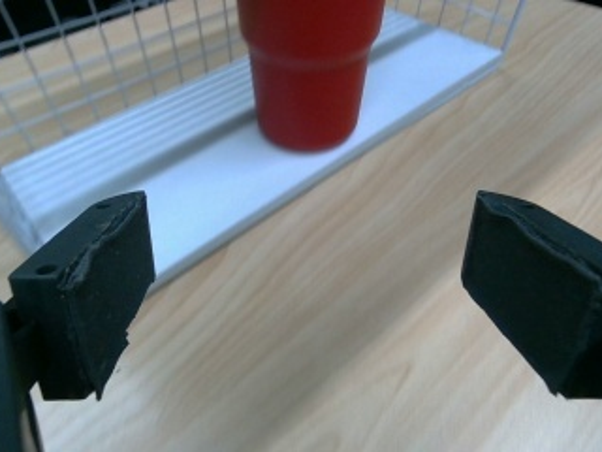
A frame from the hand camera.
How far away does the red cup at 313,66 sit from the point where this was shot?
Approx. 21.9 cm.
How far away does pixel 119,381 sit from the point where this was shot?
Approx. 19.4 cm.
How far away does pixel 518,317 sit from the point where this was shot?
Approx. 8.7 cm.
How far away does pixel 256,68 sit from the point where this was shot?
Approx. 24.1 cm.
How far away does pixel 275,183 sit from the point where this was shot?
Approx. 25.7 cm.
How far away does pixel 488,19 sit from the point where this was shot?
Approx. 42.8 cm.
